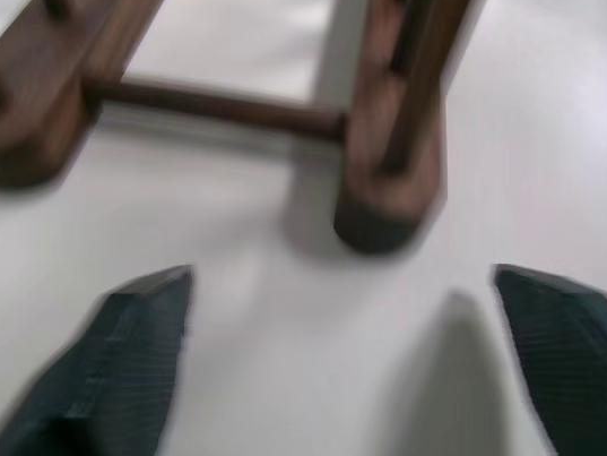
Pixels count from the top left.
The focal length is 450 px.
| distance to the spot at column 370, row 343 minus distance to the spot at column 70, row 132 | -1 in |
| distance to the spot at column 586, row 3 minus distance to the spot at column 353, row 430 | 4 in |
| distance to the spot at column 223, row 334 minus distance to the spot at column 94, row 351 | 1 in |
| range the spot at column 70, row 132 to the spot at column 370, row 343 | 4 in |
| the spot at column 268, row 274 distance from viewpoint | 4 in |
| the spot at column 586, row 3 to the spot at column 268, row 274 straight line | 7 in |
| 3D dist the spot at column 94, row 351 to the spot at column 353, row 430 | 2 in |
